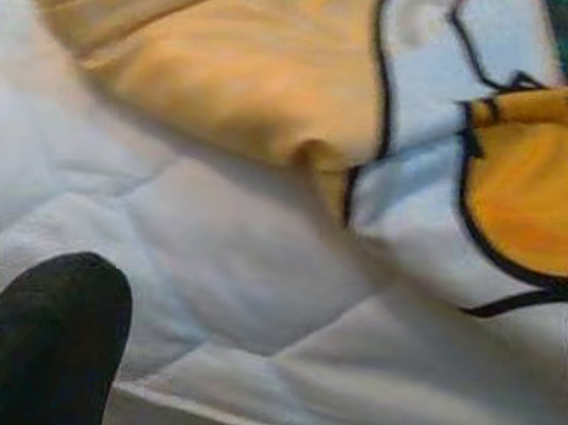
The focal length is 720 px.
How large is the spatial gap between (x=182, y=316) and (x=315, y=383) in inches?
2.84

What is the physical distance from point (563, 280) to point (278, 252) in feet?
0.398

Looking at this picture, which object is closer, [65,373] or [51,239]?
[65,373]

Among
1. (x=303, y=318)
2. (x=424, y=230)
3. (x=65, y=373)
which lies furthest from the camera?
(x=303, y=318)

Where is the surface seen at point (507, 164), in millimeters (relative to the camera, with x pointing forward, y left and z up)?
(280, -88, 18)

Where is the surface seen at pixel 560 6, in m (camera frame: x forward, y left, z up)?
(0.323, -0.124, 0.092)

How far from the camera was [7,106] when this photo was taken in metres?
0.386

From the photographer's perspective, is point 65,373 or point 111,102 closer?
point 65,373

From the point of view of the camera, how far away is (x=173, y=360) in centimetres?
36.0

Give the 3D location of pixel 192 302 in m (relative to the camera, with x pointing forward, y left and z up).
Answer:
(0.342, 0.043, -0.044)

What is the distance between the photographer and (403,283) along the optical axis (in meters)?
0.293

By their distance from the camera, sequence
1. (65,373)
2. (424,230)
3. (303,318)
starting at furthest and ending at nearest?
(303,318), (424,230), (65,373)

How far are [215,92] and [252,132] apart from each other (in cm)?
2.8

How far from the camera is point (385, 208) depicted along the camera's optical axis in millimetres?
276

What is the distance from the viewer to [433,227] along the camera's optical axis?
0.877 feet

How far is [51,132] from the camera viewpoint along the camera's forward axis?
0.371 metres

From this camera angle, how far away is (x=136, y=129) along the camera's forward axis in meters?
0.357

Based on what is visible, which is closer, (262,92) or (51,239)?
(262,92)

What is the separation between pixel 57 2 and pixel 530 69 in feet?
0.721

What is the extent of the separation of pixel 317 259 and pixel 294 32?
0.102 m

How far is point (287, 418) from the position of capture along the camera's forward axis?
0.359 meters

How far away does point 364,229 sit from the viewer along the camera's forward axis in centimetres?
28.0

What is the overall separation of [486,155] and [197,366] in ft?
0.576
